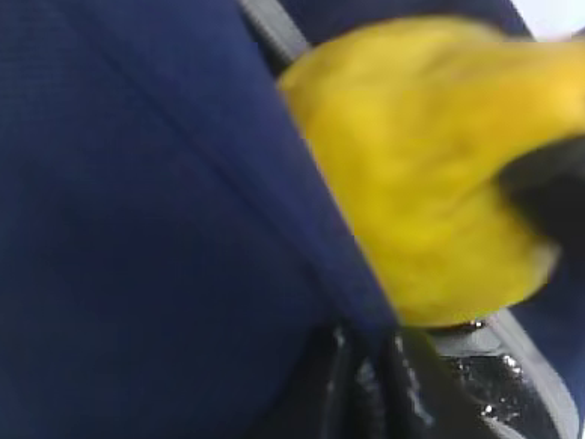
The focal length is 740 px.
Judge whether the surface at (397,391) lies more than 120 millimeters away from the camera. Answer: Nope.
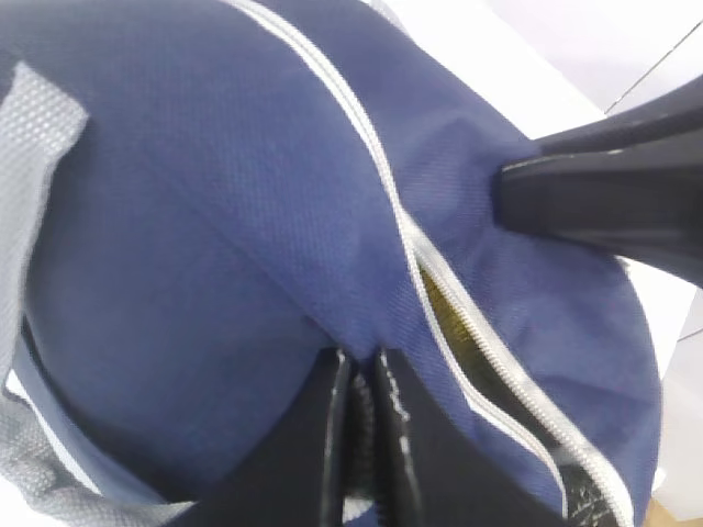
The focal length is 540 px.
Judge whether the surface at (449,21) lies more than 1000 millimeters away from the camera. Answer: Nope.
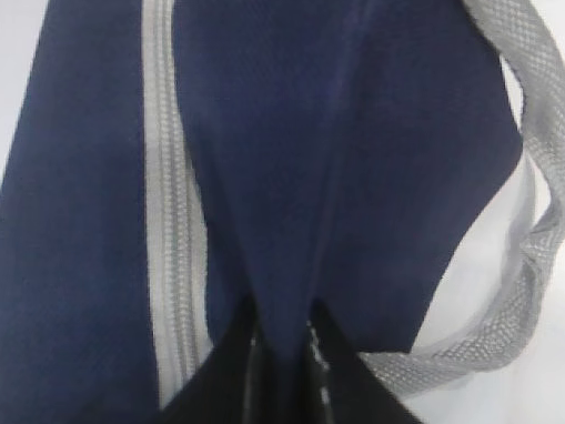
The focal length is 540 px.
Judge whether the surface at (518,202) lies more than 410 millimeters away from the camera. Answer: Nope.
